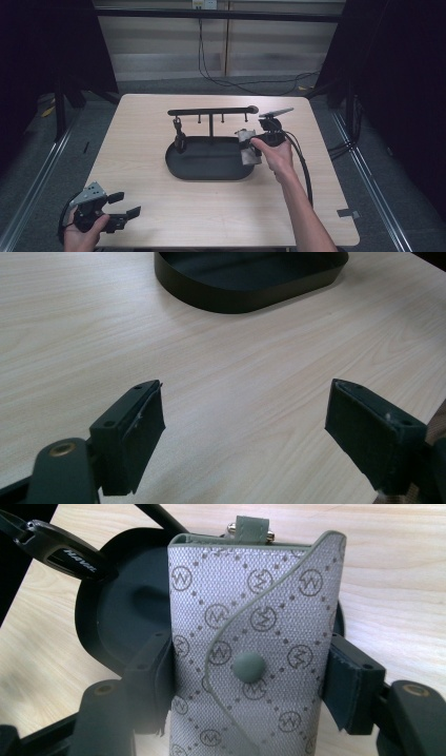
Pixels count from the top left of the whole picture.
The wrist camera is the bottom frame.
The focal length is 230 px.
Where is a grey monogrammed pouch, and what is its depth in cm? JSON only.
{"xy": [253, 634], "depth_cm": 7.5}
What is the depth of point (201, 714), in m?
0.08
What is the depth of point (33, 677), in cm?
32.9
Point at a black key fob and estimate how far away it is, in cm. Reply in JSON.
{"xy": [63, 554], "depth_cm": 20.6}
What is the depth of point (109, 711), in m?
0.06
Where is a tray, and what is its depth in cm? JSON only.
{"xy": [120, 614], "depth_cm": 27.6}
